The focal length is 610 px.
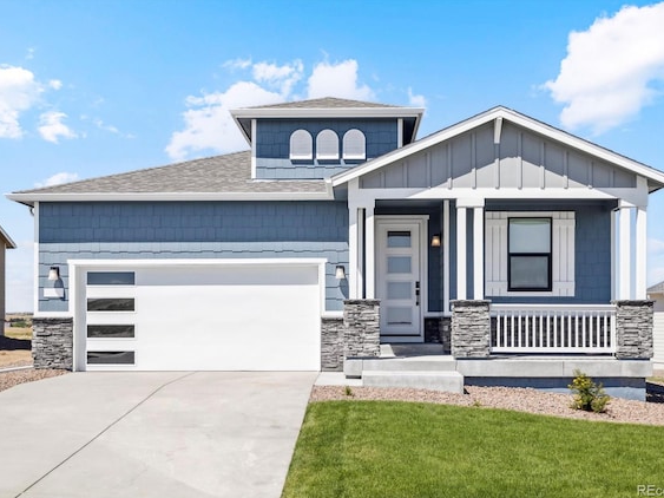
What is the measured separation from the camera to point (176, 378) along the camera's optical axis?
1161cm

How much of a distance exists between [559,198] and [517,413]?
14.7 ft

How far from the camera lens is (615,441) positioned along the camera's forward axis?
748 cm

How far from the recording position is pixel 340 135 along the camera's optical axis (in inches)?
561

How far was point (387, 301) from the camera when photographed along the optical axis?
13516 mm

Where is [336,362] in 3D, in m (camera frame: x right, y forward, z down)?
(0.10, 12.52, 2.33)

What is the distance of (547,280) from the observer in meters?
12.6

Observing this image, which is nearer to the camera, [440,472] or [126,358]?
[440,472]

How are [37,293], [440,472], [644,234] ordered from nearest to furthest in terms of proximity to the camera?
[440,472] → [644,234] → [37,293]

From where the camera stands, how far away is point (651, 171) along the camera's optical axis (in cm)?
1081

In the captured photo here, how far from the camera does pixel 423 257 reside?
13416 millimetres

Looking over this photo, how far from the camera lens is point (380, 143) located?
14.3 meters

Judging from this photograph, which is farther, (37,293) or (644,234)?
(37,293)

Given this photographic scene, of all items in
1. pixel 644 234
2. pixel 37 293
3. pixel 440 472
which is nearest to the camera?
pixel 440 472

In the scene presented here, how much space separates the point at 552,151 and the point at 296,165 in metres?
5.72

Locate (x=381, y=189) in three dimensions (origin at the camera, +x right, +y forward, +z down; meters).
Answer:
(0.91, 11.19, -1.09)

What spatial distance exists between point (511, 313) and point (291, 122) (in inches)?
260

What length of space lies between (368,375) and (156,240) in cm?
547

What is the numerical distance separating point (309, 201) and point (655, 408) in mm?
7342

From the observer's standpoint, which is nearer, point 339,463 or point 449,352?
point 339,463

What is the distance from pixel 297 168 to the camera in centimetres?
1416

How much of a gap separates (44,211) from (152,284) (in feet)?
9.01

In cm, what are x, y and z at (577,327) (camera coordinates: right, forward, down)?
(447, 1112, 143)
